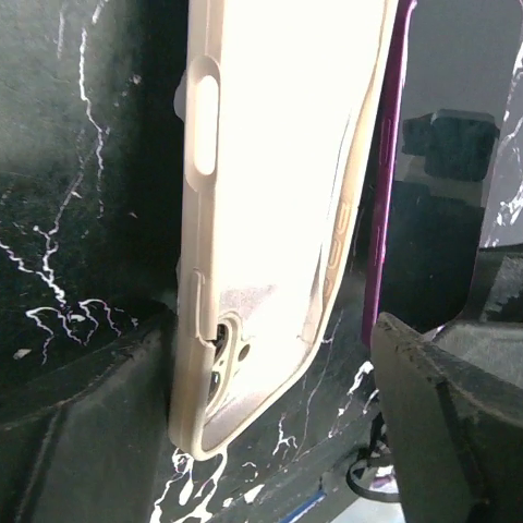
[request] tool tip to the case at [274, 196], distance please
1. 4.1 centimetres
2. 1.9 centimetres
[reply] 1
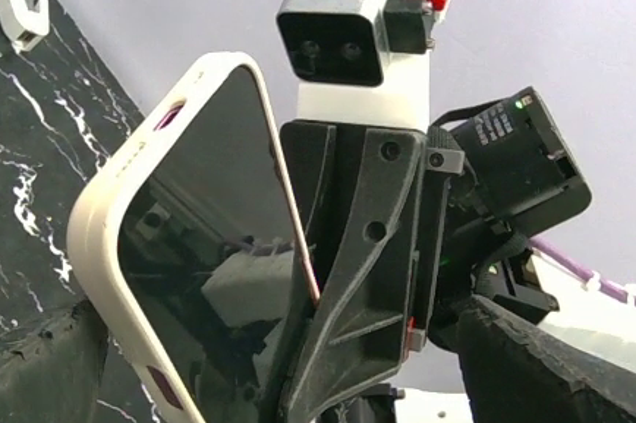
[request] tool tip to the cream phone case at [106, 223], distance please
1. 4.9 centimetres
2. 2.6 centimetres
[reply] 1
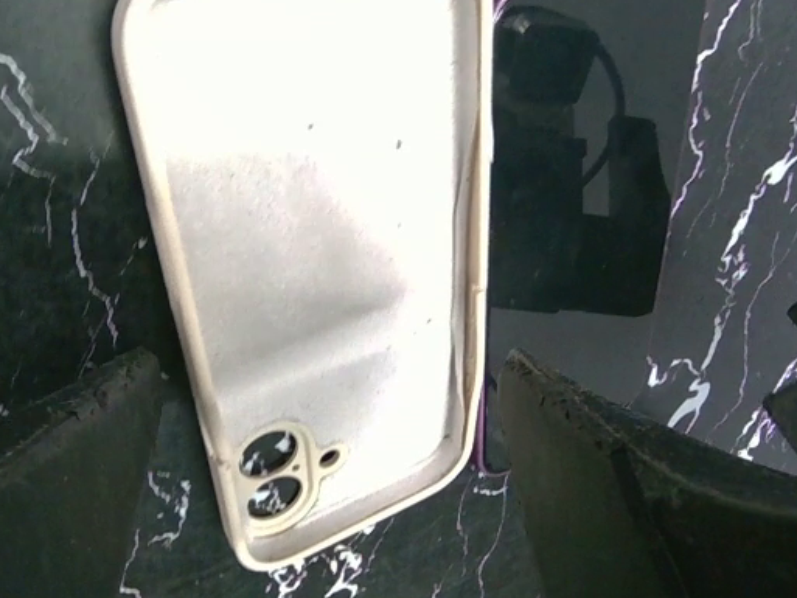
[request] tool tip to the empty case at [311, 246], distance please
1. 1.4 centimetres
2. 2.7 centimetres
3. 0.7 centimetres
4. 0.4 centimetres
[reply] 2
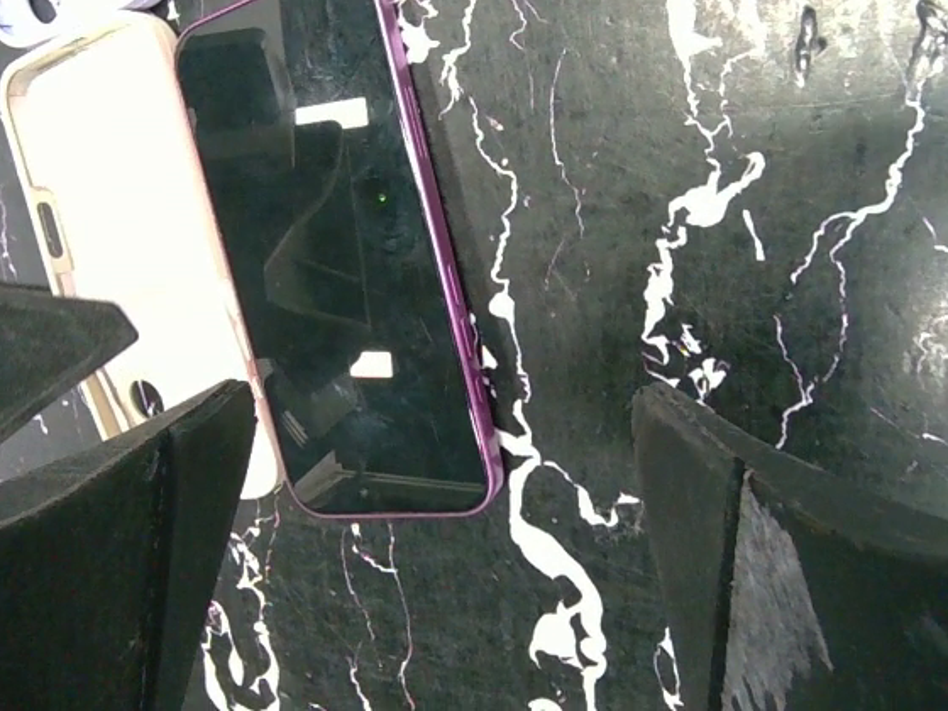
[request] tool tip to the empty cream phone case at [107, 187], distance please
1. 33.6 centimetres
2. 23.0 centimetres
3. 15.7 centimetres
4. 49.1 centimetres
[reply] 3
